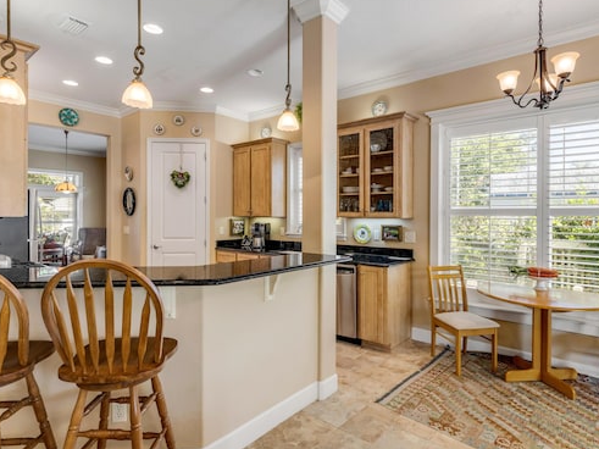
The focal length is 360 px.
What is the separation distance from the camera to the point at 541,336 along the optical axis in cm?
284

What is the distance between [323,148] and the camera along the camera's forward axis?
2.64 metres

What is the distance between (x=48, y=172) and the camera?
777 centimetres

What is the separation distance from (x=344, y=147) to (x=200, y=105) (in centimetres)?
224

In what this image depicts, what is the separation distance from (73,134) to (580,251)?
25.2 feet

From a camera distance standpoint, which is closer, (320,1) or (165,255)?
(320,1)

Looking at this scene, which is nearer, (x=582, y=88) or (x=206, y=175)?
(x=582, y=88)

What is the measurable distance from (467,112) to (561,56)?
1.23m

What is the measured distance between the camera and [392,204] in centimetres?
383

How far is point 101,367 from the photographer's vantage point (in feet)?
4.80

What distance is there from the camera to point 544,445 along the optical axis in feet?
6.76

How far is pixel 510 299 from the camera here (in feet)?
8.85

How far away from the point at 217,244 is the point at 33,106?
113 inches

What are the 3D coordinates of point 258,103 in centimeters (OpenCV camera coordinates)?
(-58, -171, 508)

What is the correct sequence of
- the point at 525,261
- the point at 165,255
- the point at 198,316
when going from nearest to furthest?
1. the point at 198,316
2. the point at 525,261
3. the point at 165,255

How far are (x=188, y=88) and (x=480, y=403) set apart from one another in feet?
14.6

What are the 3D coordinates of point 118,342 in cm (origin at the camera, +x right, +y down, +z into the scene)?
(-85, 56, 174)

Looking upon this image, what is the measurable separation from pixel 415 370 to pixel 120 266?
8.75 ft

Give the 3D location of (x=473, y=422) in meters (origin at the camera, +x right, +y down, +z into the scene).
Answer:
(1.13, 1.29, 2.31)

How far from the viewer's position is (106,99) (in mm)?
4926

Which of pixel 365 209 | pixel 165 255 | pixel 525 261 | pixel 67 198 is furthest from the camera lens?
pixel 67 198

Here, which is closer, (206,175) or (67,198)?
(206,175)

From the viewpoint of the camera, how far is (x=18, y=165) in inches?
93.1
